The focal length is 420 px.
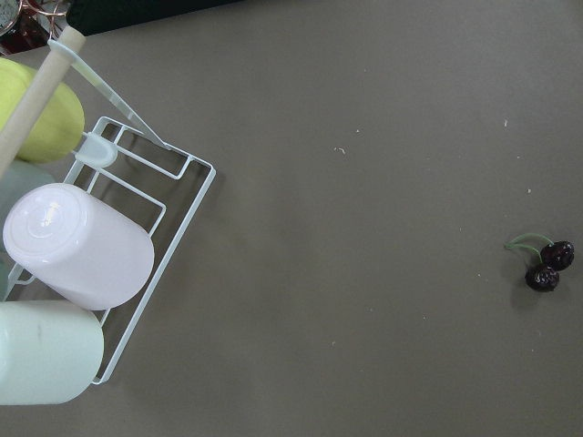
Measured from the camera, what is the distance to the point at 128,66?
454 mm

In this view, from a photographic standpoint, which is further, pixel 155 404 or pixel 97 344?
pixel 155 404

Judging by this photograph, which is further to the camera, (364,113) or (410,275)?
(364,113)

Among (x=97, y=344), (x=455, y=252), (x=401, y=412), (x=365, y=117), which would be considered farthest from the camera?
(x=365, y=117)

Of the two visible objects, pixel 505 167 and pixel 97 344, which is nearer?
pixel 97 344

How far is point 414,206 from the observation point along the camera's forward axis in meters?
0.409

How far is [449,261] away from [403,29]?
248 mm

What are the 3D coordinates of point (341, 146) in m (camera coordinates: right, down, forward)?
(0.049, -0.075, 0.425)

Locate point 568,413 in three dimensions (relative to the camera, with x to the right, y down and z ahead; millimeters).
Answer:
(241, 168, 366)

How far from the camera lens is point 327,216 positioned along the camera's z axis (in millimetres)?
411

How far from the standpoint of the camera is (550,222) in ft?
1.311

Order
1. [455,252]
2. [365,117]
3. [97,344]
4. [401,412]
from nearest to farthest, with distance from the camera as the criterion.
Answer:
[97,344] → [401,412] → [455,252] → [365,117]

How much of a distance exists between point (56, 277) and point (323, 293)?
22.3 centimetres

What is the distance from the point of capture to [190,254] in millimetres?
410

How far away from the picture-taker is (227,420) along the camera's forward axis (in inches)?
14.91

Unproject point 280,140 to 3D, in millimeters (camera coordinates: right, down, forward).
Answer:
(-12, -81, 429)

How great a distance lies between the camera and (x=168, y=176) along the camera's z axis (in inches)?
16.78

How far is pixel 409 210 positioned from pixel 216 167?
0.195 metres

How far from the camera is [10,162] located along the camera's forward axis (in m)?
0.261

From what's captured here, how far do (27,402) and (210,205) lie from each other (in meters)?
0.218

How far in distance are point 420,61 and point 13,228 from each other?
392 millimetres

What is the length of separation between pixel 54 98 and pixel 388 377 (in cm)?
35.8

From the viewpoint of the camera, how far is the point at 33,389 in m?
0.268
